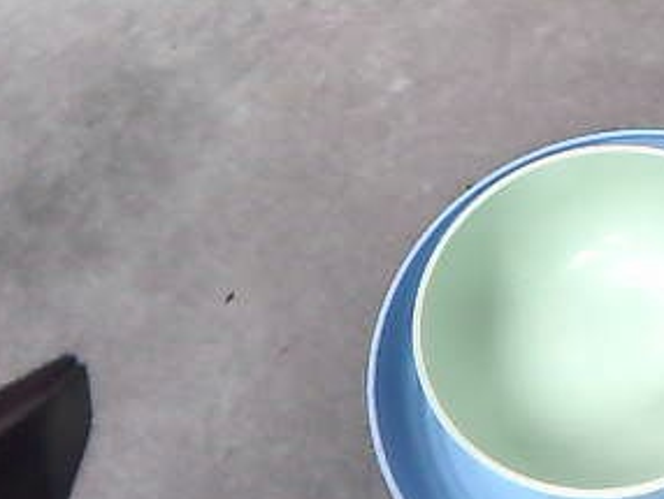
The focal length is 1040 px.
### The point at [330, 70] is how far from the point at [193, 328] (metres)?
0.154

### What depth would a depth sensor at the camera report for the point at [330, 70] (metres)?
0.553

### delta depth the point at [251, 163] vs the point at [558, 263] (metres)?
0.103

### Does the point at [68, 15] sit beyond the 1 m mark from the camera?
no

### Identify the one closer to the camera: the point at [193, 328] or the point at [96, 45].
point at [193, 328]

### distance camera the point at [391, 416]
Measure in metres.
0.417

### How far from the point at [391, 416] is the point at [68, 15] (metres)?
0.369

